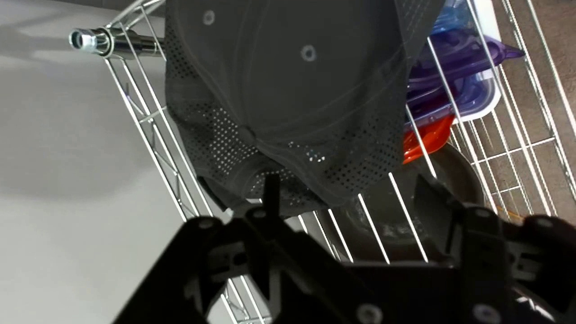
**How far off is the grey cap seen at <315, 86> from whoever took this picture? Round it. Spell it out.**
Eighteen centimetres

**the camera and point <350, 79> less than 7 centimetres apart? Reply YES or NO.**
NO

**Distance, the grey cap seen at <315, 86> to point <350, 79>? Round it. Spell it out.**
Two centimetres

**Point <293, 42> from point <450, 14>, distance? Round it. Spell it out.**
Thirty centimetres

